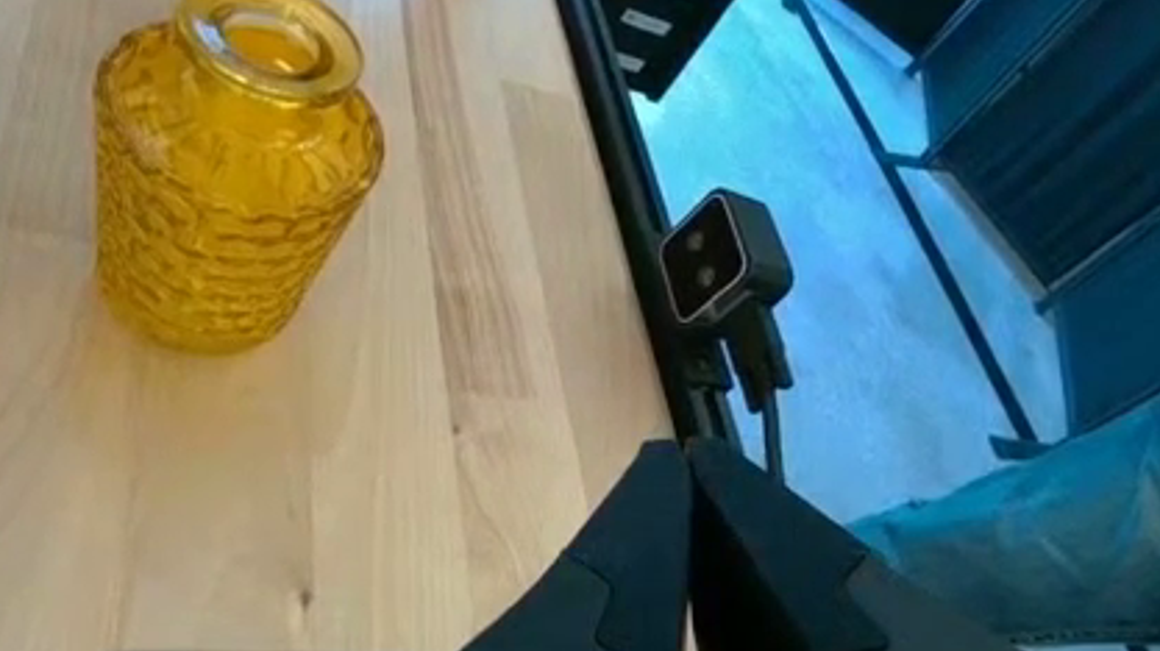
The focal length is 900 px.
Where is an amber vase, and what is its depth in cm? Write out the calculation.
Position in the image: (237, 118)
Edges: (99, 166), (380, 161)
Apparent size = sqrt((380 - 99)**2 + (166 - 161)**2) = 281 px
Real size ~ 7.1 cm
Depth = focal length * real size / apparent size = 900 * 7.1 / 281 = 22.7 cm
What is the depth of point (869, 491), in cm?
163.7
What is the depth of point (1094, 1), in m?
2.341
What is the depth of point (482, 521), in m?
0.287
